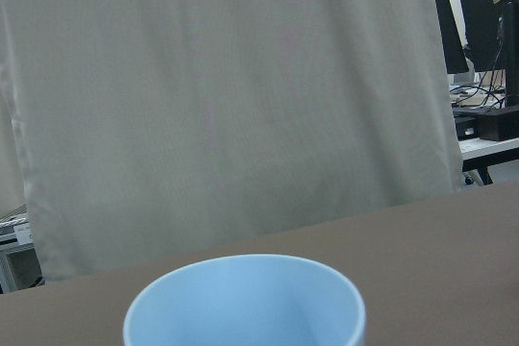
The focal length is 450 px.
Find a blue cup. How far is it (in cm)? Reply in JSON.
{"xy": [252, 328], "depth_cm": 18.5}
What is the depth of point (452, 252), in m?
0.368
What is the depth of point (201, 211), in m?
1.088
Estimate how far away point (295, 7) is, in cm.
101.7
